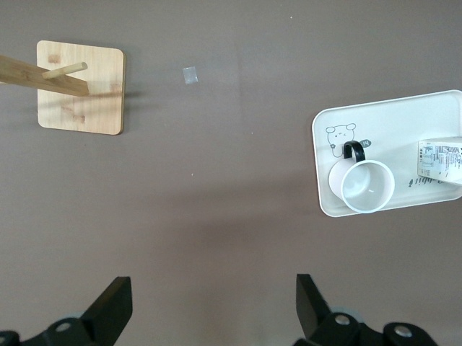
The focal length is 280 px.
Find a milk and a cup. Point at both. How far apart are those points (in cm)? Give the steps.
Milk: at (439, 161), depth ≈ 50.7 cm
Cup: at (366, 187), depth ≈ 56.9 cm
Offset in the image plane ≈ 11.7 cm
Depth offset = 56.9 - 50.7 = 6.2 cm
Distance = √(offset in the image plane² + depth offset²) = √(11.7² + 6.2²) = 13.2 cm
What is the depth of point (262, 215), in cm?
57.8
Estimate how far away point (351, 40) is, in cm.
52.0
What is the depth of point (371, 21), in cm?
51.5
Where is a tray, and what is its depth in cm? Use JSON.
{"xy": [393, 119], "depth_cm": 54.5}
